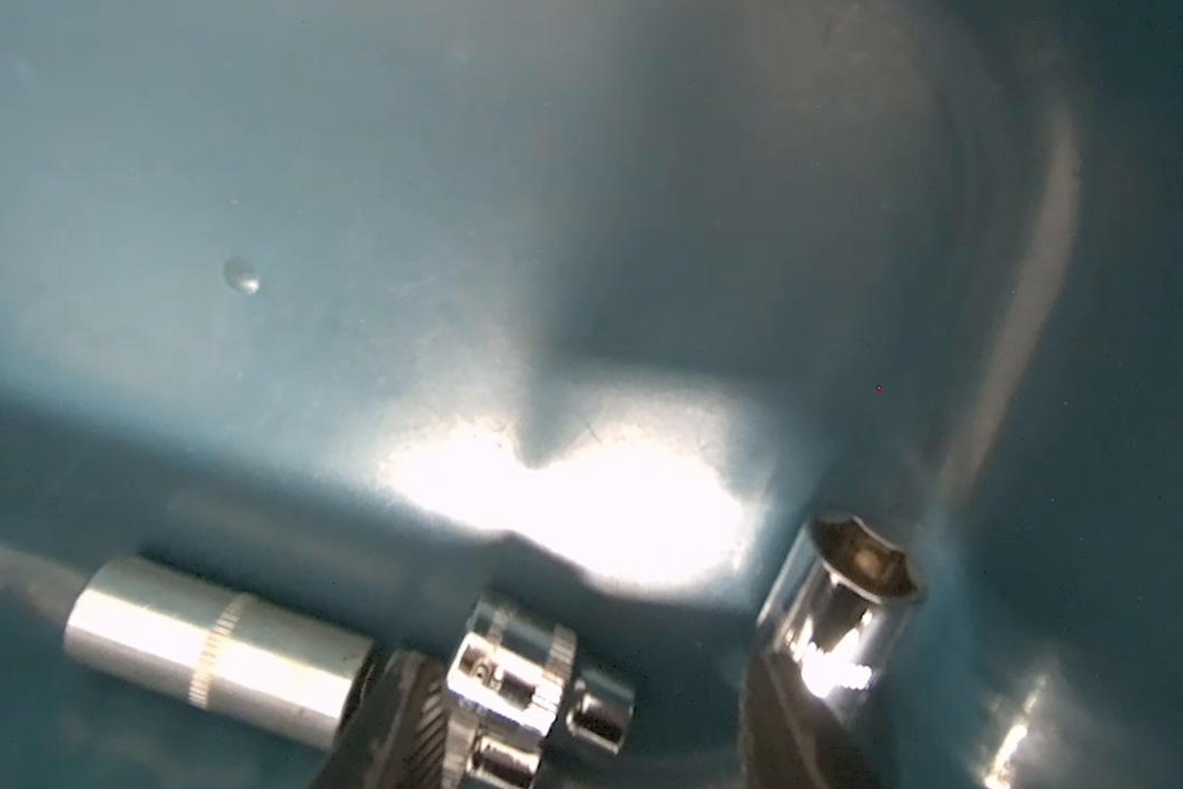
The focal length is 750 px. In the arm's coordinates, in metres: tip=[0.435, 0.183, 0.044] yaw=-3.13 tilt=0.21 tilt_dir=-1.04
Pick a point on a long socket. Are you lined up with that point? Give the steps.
Long socket: at (219, 666)
Where the gripper would land: (627, 571)
Error right in the image: about -0.065 m
Error up in the image: about -0.014 m
Image right, in the arm's axes = (cos(yaw), sin(yaw)) = (cos(-3.13), sin(-3.13)) = (-1.000, -0.012)
Image up, in the arm's axes = (-sin(yaw), cos(yaw)) = (0.012, -1.000)
Move = error right * image right + error up * image up = -0.065 * (-1.000, -0.012) + (-0.014) * (0.012, -1.000) = (0.065, 0.015) m
New position = tip + move = (0.435, 0.183) + (0.065, 0.015) = (0.500, 0.198) m
Distance to move = sqrt(0.065^2 + 0.015^2) = 0.067 m
Lined up (within 0.02 m)? 0.067 >= 0.02, so no
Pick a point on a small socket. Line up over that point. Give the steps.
Small socket: at (524, 693)
Where the gripper would land: (627, 571)
Error right in the image: about -0.015 m
Error up in the image: about -0.013 m
Image right, in the arm's axes = (cos(yaw), sin(yaw)) = (cos(-3.13), sin(-3.13)) = (-1.000, -0.012)
Image up, in the arm's axes = (-sin(yaw), cos(yaw)) = (0.012, -1.000)
Move = error right * image right + error up * image up = -0.015 * (-1.000, -0.012) + (-0.013) * (0.012, -1.000) = (0.015, 0.013) m
New position = tip + move = (0.435, 0.183) + (0.015, 0.013) = (0.450, 0.196) m
Distance to move = sqrt(0.015^2 + 0.013^2) = 0.01985 m
Already lined up (within 0.02 m)? 0.01985 < 0.02, so yes
